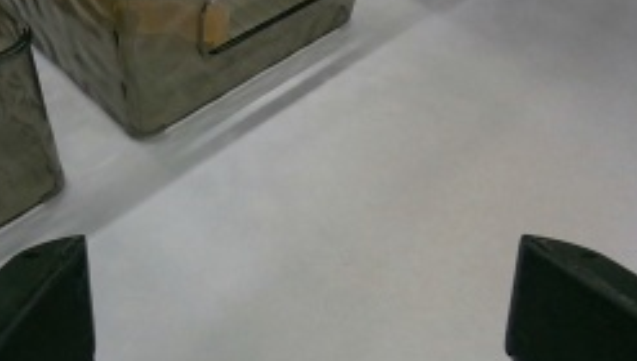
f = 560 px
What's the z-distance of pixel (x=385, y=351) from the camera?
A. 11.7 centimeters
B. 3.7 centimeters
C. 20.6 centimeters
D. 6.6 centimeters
C. 20.6 centimeters

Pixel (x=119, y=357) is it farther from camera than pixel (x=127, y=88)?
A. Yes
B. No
B. No

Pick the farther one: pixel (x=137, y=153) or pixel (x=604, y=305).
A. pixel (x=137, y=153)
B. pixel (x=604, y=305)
A. pixel (x=137, y=153)

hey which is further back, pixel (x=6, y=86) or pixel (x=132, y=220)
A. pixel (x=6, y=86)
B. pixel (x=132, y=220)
B. pixel (x=132, y=220)

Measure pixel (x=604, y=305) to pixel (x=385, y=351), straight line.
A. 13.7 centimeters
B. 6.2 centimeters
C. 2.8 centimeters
A. 13.7 centimeters

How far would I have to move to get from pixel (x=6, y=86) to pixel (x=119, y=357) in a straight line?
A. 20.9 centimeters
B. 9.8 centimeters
B. 9.8 centimeters

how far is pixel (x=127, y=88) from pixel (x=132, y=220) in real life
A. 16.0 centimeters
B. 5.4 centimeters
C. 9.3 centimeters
B. 5.4 centimeters

